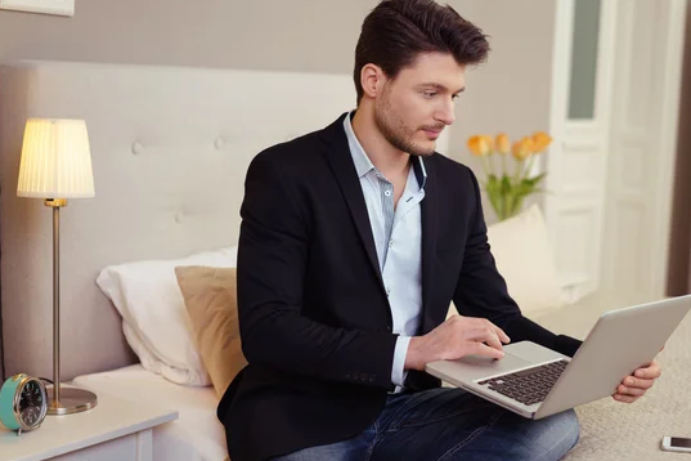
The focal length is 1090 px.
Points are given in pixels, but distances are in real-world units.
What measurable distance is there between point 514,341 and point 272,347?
569 mm

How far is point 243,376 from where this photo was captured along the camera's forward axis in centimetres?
216

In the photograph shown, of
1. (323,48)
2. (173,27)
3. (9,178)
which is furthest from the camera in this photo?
(323,48)

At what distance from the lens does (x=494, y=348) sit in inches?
76.0

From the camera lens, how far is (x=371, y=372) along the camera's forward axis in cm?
191

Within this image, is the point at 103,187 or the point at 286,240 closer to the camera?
the point at 286,240

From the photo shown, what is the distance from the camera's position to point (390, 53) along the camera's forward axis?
2111 millimetres

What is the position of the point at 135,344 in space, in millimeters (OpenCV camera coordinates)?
(-507, 275, 2642)

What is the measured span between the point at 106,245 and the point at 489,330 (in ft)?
3.57

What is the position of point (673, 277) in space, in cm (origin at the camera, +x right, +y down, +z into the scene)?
(161, 23, 533)

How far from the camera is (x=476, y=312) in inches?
91.4

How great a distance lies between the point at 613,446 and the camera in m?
2.01

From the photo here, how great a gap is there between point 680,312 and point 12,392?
48.0 inches

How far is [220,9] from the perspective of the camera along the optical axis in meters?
3.03

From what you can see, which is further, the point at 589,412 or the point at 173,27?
the point at 173,27

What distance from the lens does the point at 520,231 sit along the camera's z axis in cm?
331

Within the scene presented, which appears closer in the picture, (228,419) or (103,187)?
(228,419)

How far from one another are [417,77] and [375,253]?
1.14 feet

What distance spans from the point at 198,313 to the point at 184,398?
190 millimetres

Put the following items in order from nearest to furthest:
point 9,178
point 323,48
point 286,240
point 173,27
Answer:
point 286,240
point 9,178
point 173,27
point 323,48

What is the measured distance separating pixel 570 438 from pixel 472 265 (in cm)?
45

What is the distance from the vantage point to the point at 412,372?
218 centimetres

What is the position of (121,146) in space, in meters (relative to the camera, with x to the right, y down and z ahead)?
(-0.54, -0.20, 2.62)
